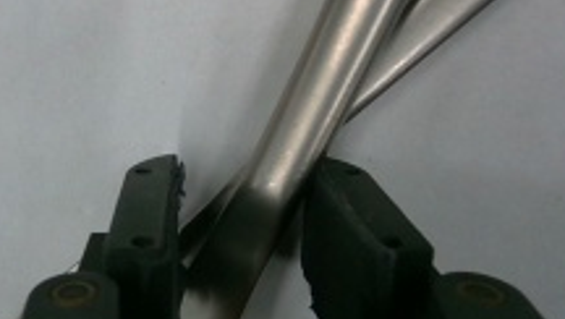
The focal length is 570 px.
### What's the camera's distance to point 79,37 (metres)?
From where the picture was taken, point 79,37 is about 0.107 m away.

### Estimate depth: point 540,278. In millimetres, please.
The range from the camera to point 540,278 is 114 mm.

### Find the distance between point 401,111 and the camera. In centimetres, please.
From the lens, point 401,111 is about 10.9 cm away.

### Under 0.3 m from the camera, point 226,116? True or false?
True

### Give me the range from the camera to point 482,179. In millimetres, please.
Relative to the camera, point 482,179 sits at a depth of 111 mm.

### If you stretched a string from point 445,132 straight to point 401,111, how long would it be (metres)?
A straight line from point 445,132 to point 401,111 would be 0.009 m long.

